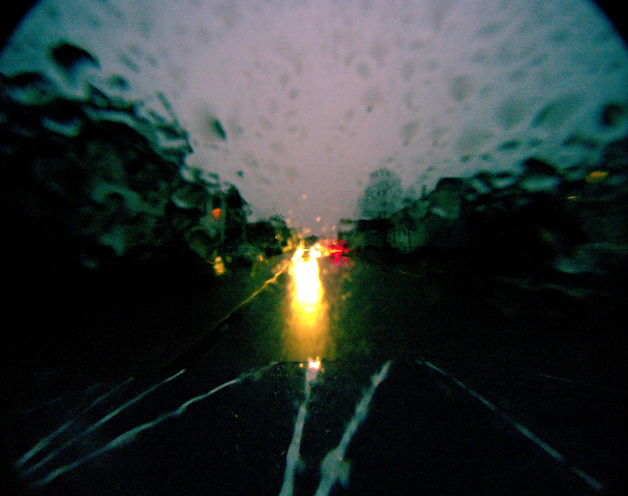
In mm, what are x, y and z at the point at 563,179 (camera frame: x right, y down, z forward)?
(25549, -7273, 22718)

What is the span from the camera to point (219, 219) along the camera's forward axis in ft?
88.0

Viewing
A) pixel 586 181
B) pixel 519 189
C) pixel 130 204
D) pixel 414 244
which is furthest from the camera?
pixel 414 244

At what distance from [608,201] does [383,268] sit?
38.9ft

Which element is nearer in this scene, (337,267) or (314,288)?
(314,288)

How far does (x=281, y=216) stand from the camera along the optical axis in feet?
103

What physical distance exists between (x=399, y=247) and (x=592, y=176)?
895 inches

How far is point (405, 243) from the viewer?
113 ft

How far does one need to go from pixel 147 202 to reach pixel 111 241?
305cm

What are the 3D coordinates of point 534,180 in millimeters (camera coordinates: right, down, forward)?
(22844, -7286, 22963)

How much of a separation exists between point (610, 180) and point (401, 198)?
13515mm

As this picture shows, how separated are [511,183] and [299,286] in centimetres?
2619

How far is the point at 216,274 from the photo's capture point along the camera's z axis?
8.41 meters

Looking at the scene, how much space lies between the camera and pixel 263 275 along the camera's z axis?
40.8 ft

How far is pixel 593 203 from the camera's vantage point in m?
11.7

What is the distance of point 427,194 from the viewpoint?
102 ft

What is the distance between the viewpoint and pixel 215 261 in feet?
28.1

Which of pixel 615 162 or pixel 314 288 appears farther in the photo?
pixel 615 162

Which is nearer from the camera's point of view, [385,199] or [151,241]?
[151,241]

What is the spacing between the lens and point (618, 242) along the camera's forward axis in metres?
10.8

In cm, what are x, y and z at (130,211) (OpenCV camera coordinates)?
(-902, -191, 1079)

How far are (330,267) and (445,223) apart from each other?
52.1ft

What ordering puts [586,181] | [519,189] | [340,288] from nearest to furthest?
[340,288], [586,181], [519,189]
